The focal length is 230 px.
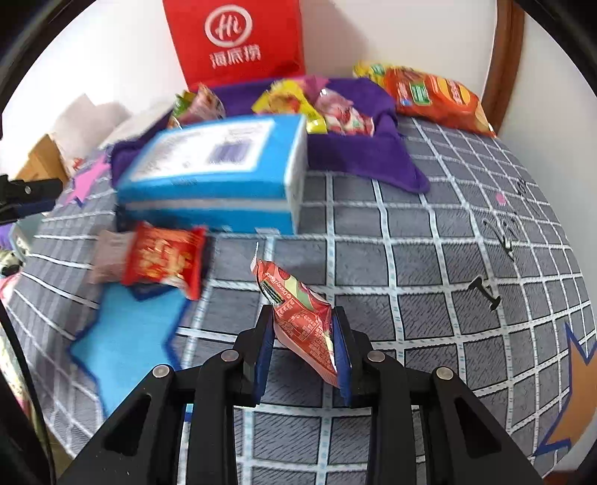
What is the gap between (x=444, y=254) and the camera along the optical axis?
151mm

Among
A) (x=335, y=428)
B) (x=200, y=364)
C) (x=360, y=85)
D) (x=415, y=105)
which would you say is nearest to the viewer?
(x=335, y=428)

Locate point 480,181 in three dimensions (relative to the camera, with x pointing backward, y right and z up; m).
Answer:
(-0.195, 0.200, 0.082)

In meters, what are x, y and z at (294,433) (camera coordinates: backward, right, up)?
(-0.096, -0.005, -0.097)

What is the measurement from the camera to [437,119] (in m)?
0.258

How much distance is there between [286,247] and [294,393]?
0.316ft

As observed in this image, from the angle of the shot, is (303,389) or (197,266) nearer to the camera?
(303,389)

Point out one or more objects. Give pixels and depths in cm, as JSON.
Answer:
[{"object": "grey checked cloth", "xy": [429, 261], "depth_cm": 14.9}, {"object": "blue box", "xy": [212, 168], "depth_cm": 13.2}, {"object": "red snack packet", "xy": [298, 317], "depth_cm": 10.8}, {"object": "red wrapper", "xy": [163, 259], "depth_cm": 14.0}]

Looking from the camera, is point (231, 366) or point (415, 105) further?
point (415, 105)

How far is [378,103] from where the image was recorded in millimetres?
228

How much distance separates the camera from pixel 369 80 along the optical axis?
0.873 ft

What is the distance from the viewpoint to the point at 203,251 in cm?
16.2

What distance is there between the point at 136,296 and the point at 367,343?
170 mm

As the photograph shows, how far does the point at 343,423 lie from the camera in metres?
0.097

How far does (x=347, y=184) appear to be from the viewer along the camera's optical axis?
19.6 cm

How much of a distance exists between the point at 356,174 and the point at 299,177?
70 mm

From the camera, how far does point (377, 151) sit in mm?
180

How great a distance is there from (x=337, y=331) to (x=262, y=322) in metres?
0.033
